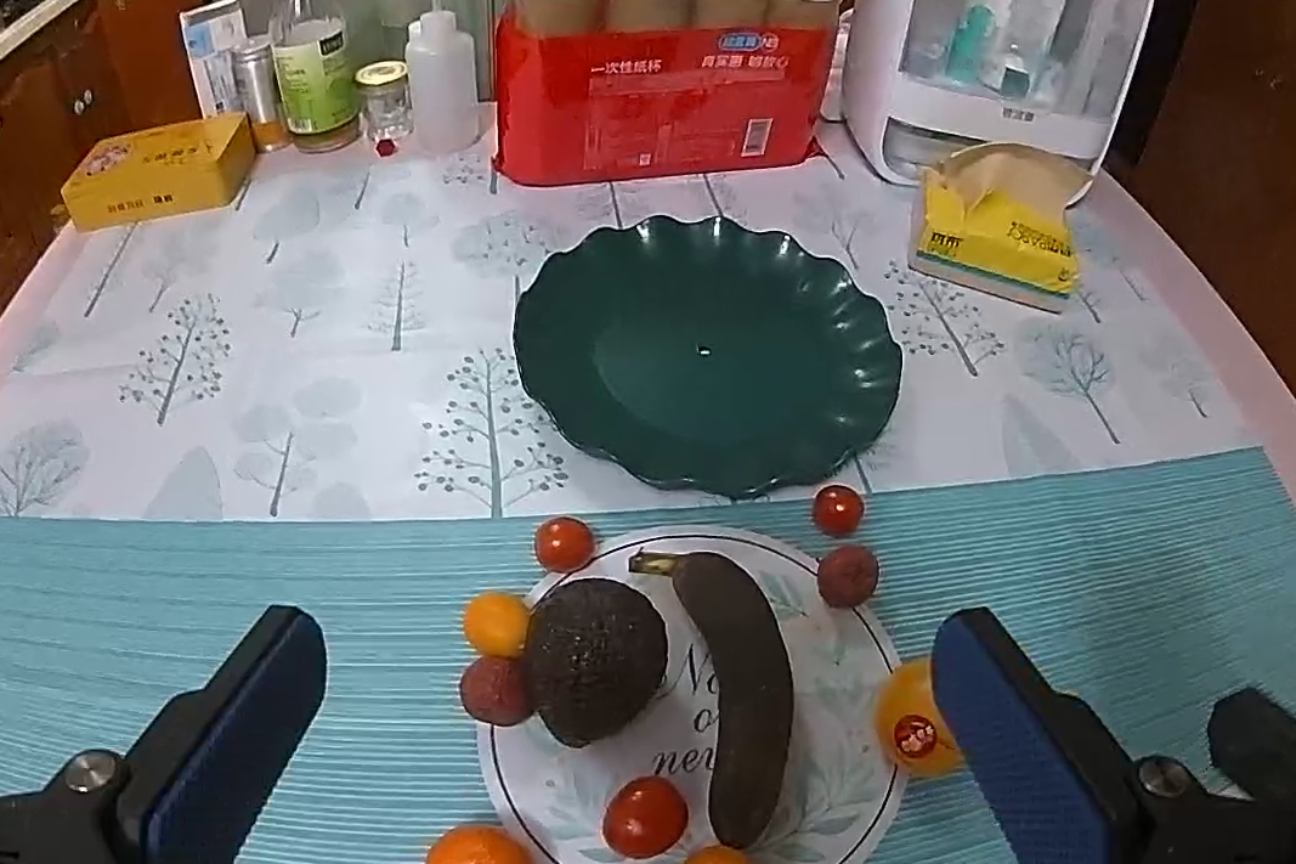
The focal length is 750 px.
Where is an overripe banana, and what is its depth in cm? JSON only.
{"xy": [747, 701], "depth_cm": 29.5}
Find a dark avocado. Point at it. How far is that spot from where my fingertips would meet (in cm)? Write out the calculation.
Where the fingertips would meet: at (619, 600), depth ≈ 13.1 cm
Dark avocado: at (598, 677), depth ≈ 28.1 cm
Ahead = object depth − fingertip depth = 28.1 − 13.1 = 15.0 cm
Right of the fingertips ≈ -0.9 cm
Down from the fingertips ≈ 7.2 cm
Distance = √(ahead² + right² + down²) = √(15.0² + (-0.9)² + 7.2²) = 16.7 cm
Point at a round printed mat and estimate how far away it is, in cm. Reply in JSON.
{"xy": [820, 811], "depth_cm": 28.8}
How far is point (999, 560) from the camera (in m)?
0.38
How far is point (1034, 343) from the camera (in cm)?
50.1
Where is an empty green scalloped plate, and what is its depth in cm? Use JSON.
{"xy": [711, 361], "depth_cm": 46.3}
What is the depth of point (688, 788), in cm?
29.6
